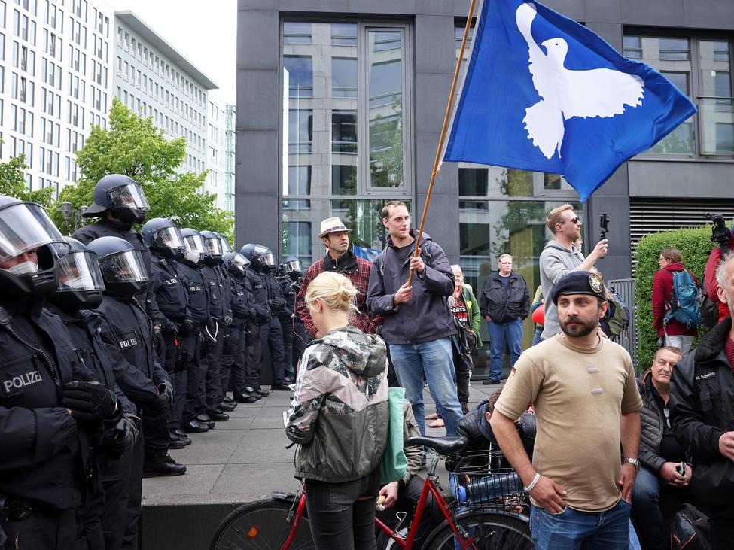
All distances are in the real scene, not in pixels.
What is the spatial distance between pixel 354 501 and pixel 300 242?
10138 millimetres

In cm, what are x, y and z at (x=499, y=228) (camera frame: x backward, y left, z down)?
(-1359, -243, -86)

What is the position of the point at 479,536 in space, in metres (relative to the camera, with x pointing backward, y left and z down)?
(-4.14, -0.63, 1.46)

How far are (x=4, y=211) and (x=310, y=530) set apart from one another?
228cm

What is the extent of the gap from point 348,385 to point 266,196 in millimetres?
10034

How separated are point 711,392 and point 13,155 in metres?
80.4

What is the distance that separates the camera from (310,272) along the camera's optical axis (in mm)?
6703

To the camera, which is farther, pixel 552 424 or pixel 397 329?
pixel 397 329

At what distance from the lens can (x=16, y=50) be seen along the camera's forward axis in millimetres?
74487

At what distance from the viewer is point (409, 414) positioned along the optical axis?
192 inches

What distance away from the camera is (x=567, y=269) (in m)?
5.50

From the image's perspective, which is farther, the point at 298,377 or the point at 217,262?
the point at 217,262

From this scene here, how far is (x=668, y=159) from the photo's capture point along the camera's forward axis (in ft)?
46.0

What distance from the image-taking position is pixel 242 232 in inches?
522

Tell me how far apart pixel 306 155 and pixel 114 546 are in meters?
10.2

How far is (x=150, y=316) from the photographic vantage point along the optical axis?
285 inches

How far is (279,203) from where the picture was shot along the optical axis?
13.4 metres

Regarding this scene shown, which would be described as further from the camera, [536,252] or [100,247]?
[536,252]

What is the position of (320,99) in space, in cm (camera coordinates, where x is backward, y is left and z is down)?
(-1367, 86, -323)

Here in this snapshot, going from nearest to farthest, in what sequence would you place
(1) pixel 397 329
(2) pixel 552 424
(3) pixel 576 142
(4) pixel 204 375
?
(2) pixel 552 424 → (3) pixel 576 142 → (1) pixel 397 329 → (4) pixel 204 375

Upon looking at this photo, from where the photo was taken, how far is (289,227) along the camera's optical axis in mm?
13497

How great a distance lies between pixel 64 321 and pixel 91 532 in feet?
3.48

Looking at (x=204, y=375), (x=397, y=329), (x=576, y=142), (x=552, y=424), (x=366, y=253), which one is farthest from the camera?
(x=366, y=253)
